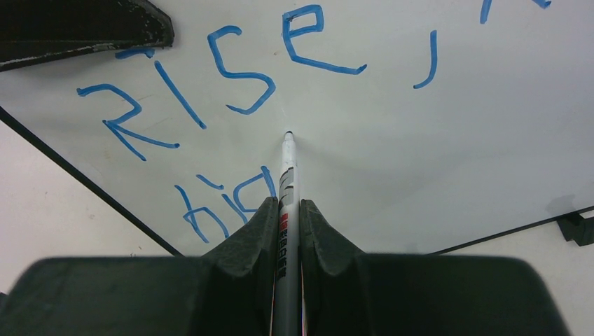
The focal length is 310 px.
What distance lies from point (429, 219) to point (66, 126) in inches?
10.26

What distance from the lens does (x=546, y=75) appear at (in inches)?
6.88

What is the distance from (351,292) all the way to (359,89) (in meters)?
0.143

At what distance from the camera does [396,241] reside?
0.270m

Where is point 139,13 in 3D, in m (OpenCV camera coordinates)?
(-0.063, -0.062, 0.121)

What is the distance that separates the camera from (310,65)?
151 millimetres

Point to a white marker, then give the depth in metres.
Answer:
[287,169], 0.155 metres

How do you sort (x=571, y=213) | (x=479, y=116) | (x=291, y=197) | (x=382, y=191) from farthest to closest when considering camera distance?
1. (x=571, y=213)
2. (x=382, y=191)
3. (x=479, y=116)
4. (x=291, y=197)

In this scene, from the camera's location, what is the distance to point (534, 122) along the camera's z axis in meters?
0.198

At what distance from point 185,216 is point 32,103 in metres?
0.107

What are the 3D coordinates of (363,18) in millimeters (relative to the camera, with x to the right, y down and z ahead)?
(32, -69, 139)

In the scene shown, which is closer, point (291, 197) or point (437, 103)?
point (291, 197)

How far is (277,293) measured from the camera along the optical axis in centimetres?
9.0

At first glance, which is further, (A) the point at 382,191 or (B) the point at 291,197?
(A) the point at 382,191

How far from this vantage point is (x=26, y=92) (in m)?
0.142

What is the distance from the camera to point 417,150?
199 millimetres

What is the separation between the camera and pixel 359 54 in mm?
150

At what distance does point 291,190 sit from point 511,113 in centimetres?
15.2
